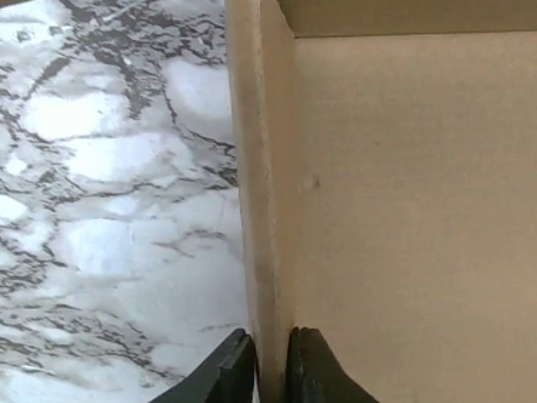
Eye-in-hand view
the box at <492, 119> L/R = right
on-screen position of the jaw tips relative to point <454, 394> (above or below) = above
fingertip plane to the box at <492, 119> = 2 inches
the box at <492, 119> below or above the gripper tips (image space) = above
